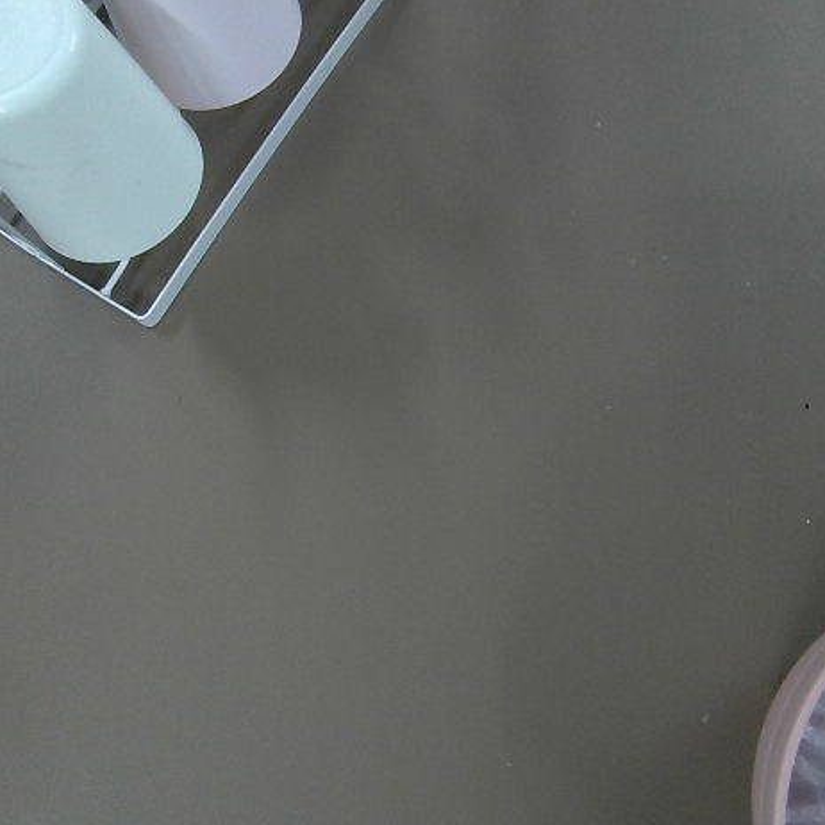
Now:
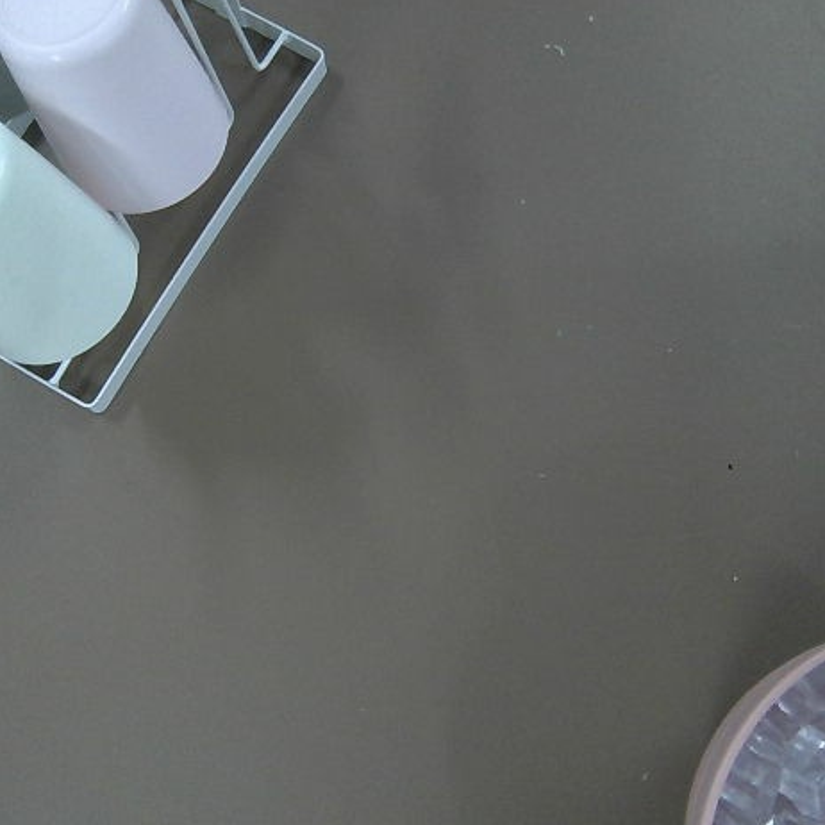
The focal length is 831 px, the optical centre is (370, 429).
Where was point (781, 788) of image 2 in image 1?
out of view
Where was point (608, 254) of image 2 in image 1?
[687, 180]
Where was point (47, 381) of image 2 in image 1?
[98, 290]
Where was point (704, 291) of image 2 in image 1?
[787, 223]
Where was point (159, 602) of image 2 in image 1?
[208, 523]
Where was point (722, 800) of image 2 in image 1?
[802, 739]
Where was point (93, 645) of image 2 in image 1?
[140, 564]
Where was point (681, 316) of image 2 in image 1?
[761, 248]
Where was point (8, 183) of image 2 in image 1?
[80, 55]
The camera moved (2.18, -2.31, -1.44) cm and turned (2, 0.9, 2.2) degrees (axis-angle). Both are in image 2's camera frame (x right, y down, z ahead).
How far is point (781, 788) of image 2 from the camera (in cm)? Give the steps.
Same point in image 1: out of view, so can't triangulate
Depth by eye ≈ 32.1 cm
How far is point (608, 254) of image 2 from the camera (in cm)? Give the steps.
Same point in image 1: (687, 180)
Lens distortion: small
Corrected for the turn = (687, 180) rotated by (-2, -0.9, -2.2) degrees = (660, 201)
Shift in y = 201 − 254 = -53 px
Pixels from centre = 201 − 429 = -228 px
Depth = (focal length × move down − pixels from centre × move ahead) / shift = (831 × (-2.31) − (-228) × (-1.44)) / (-53) = (-1919.61 − 328.32) / (-53) = -2247.93 / (-53) = 42.4 cm
